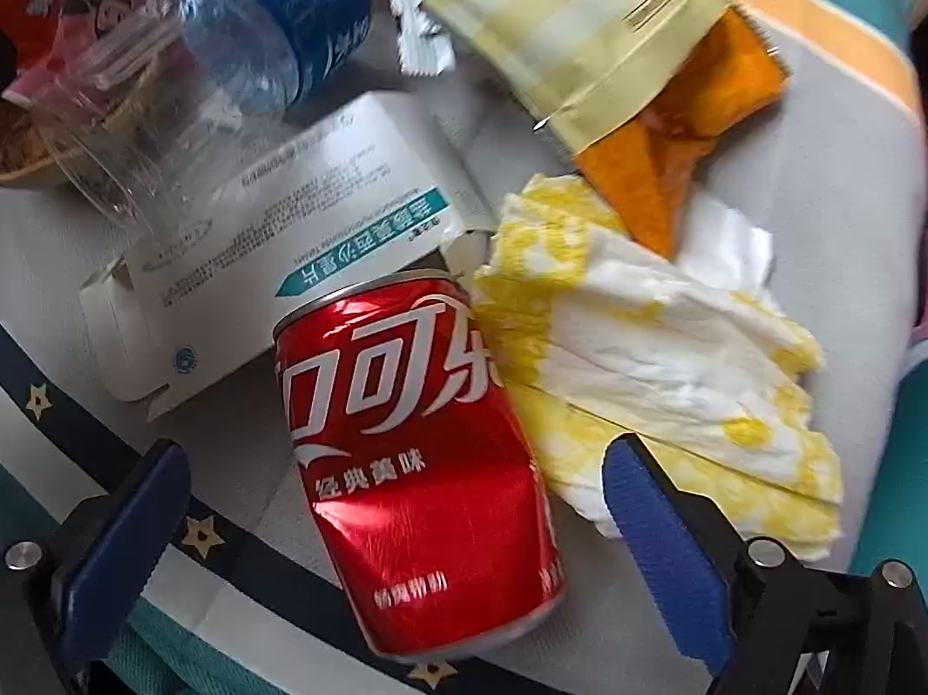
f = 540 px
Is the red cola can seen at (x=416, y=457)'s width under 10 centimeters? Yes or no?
yes

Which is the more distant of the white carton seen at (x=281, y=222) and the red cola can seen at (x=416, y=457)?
The white carton is more distant.

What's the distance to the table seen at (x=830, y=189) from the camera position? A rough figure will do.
Close to 0.17 meters.

